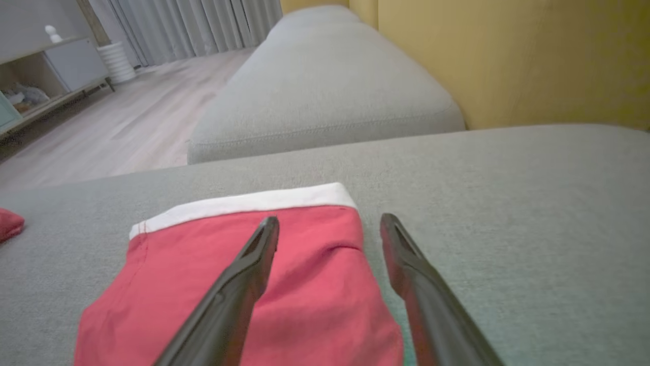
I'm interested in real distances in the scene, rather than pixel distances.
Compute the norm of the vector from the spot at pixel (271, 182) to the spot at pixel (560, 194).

26.5cm

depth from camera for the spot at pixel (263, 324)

12.0cm

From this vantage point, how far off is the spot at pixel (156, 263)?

16.3cm

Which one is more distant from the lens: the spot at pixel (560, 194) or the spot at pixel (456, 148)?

the spot at pixel (456, 148)

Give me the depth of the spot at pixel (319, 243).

14.9cm

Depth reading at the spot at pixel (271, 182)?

26.6cm

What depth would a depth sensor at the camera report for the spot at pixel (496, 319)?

14.2cm

